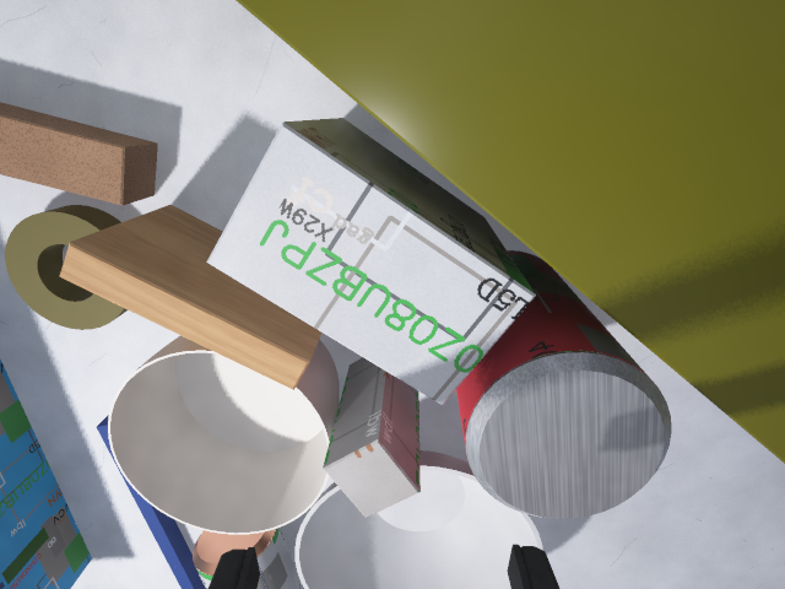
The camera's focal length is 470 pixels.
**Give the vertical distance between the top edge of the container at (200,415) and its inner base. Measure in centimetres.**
5.9 cm

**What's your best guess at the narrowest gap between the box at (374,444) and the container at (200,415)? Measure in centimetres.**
0.3 cm

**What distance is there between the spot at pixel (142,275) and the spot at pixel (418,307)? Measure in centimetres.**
11.3 cm

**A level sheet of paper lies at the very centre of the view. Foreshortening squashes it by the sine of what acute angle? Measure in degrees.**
69°

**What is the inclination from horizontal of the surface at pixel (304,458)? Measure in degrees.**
83°

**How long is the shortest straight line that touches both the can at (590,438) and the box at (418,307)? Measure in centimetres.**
0.7 cm

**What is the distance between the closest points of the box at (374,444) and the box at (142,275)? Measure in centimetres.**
3.4 cm

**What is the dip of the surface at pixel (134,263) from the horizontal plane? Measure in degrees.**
90°

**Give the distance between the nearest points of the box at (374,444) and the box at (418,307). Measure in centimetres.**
4.1 cm

